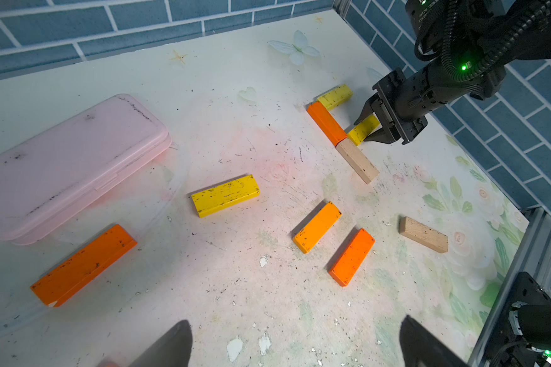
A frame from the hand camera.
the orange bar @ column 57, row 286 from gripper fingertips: 27 cm
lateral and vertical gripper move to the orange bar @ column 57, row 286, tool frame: 24 cm to the left, 8 cm down
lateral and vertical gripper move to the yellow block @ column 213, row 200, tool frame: 11 cm to the left, 4 cm down
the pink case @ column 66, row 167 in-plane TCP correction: 26 cm to the left, 1 cm up
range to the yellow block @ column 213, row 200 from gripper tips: 23 cm
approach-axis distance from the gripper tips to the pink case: 17 cm
